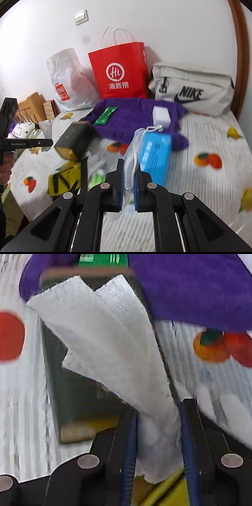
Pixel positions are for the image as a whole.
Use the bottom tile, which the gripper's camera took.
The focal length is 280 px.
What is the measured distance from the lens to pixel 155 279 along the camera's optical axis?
295 millimetres

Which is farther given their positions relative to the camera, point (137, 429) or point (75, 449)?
point (75, 449)

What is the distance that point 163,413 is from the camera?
0.372 feet

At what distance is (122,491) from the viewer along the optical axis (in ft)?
0.25

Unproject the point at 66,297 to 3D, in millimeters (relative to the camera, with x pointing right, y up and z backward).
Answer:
(-21, 27, -91)

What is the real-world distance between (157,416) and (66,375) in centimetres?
7.6

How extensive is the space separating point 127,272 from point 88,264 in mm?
86

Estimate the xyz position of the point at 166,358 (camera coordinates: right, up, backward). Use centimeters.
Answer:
(3.8, 2.0, -26.4)

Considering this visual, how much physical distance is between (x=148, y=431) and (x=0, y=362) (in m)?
0.16

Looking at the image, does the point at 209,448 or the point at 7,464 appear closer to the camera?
the point at 209,448

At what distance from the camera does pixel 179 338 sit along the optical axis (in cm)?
27.8

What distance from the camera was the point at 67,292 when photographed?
0.304ft

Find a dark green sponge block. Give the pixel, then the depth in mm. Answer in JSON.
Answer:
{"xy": [75, 384], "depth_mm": 166}

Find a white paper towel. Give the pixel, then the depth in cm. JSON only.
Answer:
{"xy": [112, 329], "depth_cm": 9.6}

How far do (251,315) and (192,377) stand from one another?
10.2 centimetres

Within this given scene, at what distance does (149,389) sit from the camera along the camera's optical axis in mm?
107

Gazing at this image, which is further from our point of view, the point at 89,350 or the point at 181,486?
the point at 181,486

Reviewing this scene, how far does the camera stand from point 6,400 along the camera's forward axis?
8.32 inches

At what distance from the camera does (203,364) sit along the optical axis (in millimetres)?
272
